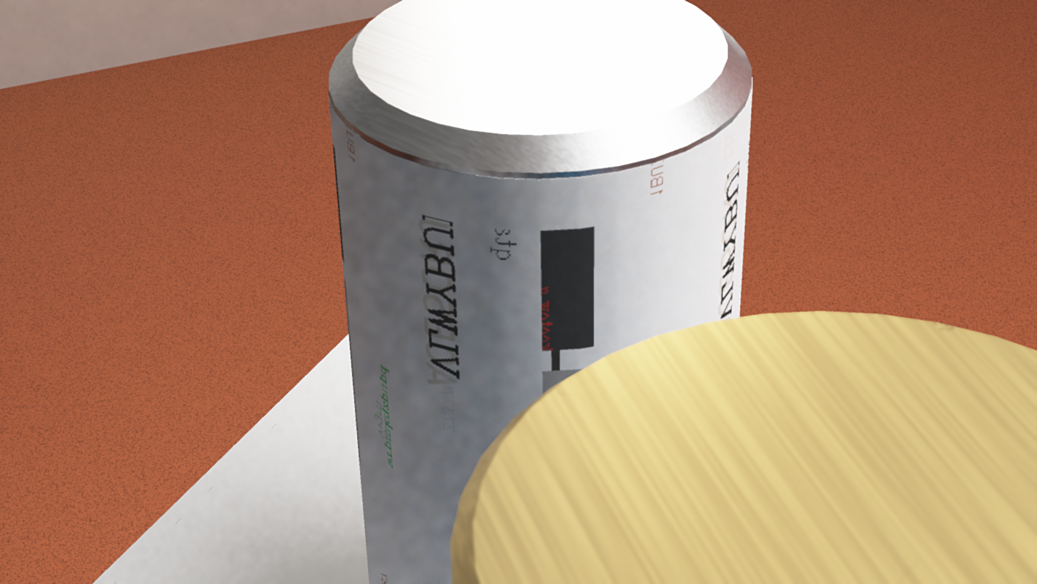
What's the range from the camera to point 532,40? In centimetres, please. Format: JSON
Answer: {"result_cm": 28.5}
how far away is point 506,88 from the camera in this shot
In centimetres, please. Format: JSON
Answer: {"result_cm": 27.1}
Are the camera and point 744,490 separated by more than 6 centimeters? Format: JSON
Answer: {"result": true}
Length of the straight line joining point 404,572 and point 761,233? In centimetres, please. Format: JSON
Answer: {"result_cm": 266.5}
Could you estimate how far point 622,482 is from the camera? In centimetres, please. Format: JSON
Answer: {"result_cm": 15.8}
